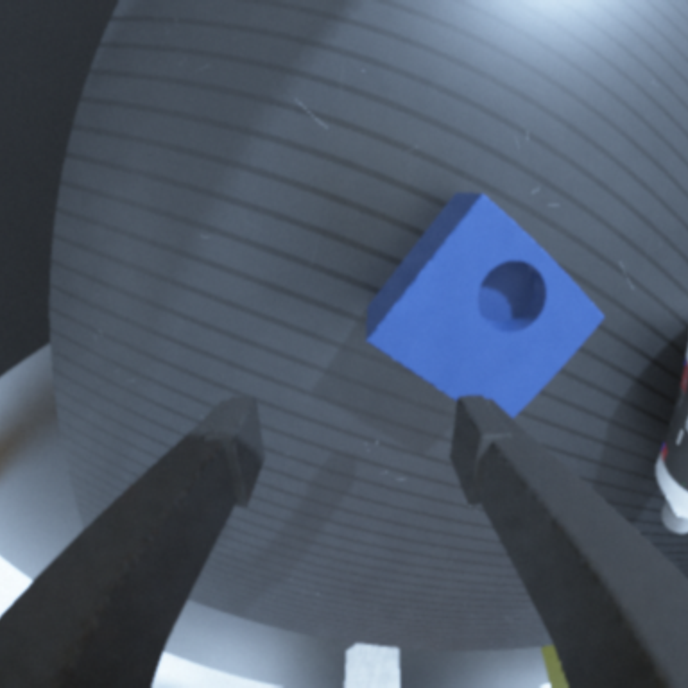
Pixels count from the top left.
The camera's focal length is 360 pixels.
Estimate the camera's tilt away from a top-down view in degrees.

24°

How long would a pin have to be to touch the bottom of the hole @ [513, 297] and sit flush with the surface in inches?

0.4 inches

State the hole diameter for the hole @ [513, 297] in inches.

0.9 inches

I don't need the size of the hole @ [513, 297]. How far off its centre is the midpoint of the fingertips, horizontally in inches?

2.3 inches

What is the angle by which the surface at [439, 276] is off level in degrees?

0°

